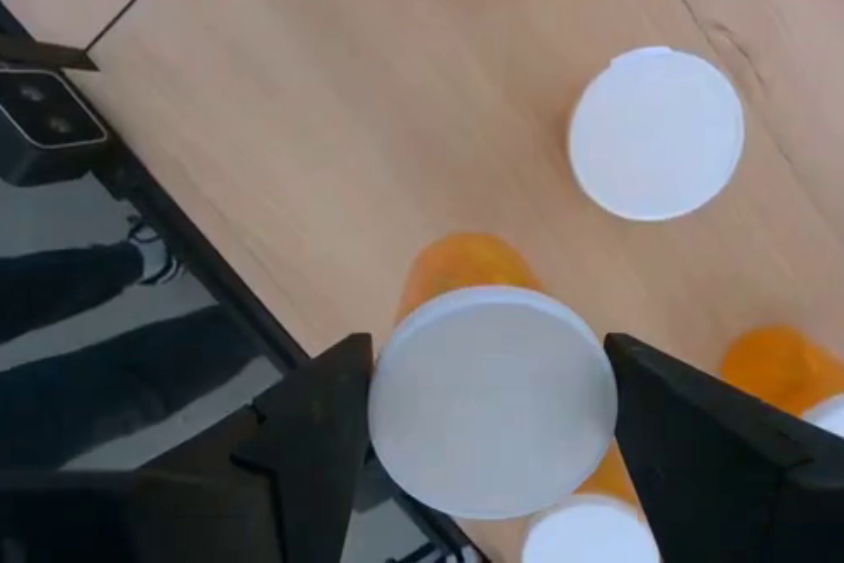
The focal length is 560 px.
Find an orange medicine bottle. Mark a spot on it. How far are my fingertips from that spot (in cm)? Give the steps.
Where the fingertips would meet: at (495, 354), depth ≈ 10.9 cm
Orange medicine bottle: at (491, 396), depth ≈ 9.3 cm
Forward = object depth - fingertip depth = 9.3 - 10.9 = -1.6 cm
Right of the fingertips ≈ -0.2 cm
Down from the fingertips ≈ 0.4 cm
Distance = √(forward² + right² + down²) = √((-1.6)² + (-0.2)² + 0.4²) = 1.7 cm
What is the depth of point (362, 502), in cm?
31.4
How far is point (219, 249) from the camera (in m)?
0.286
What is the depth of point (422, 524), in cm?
31.7
